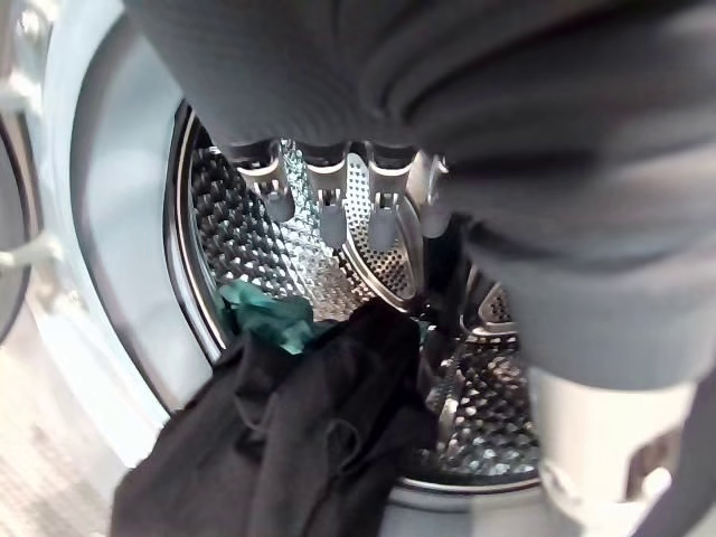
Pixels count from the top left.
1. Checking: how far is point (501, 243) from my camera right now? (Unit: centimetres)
6.4 cm.
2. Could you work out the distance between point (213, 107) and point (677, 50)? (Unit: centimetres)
Just about 7.9 cm.
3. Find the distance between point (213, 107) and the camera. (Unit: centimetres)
Approximately 7.7 cm.
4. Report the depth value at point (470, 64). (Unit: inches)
Point (470, 64) sits about 2.0 in away.
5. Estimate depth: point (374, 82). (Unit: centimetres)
I'd estimate 6.2 cm.
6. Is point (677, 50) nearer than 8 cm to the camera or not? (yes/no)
Yes
